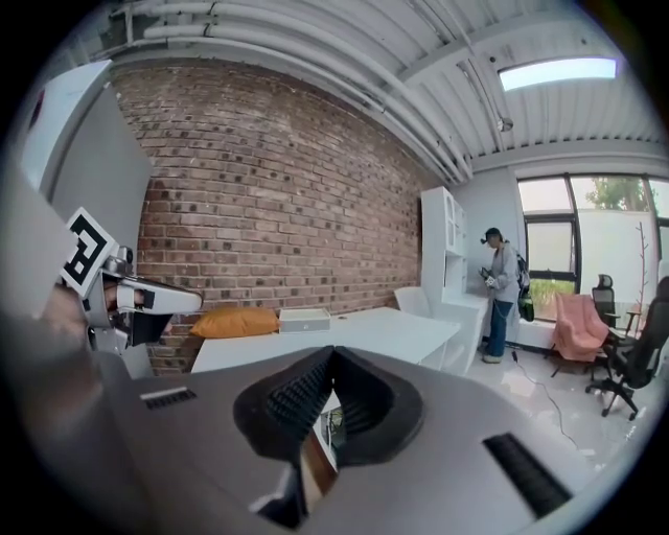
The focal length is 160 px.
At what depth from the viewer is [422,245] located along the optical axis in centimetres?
152.5

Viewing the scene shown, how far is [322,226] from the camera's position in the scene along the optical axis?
954 mm

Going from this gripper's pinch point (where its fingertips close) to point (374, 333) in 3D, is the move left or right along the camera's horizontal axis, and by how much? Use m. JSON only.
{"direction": "right", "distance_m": 0.198}

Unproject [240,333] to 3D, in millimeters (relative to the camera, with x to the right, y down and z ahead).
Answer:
(-407, 275, 584)

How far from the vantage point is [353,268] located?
1.106 m

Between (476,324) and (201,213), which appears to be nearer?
(201,213)

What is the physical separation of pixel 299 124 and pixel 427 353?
145.6cm

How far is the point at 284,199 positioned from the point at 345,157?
0.600 metres

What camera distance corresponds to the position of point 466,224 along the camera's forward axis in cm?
188.1

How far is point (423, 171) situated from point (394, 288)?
1610 millimetres

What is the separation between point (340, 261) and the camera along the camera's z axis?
3.411 ft

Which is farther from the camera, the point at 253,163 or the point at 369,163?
the point at 369,163

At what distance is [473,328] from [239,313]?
170.1cm

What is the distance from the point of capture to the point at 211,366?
1.241 feet

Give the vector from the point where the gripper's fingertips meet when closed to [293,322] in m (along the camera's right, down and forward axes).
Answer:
(-0.193, 0.190, 0.582)

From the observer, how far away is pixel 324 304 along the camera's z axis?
3.240ft

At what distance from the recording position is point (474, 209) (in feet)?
6.442

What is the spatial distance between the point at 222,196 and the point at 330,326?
2.849 feet

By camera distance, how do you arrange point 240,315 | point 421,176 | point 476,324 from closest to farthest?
1. point 240,315
2. point 476,324
3. point 421,176

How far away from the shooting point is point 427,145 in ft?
4.802

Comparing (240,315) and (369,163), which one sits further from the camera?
(369,163)

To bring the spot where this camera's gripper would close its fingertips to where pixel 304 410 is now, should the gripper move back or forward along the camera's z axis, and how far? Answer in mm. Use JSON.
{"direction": "back", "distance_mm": 29}

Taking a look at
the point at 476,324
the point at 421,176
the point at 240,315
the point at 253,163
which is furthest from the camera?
the point at 421,176

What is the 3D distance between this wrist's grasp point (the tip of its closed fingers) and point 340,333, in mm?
685

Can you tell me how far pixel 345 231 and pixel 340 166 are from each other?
1.556ft

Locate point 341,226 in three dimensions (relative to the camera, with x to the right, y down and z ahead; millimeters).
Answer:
(29, -287, 1029)

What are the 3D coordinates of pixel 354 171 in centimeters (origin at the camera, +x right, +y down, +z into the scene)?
(13.5, -73.5, 107.6)
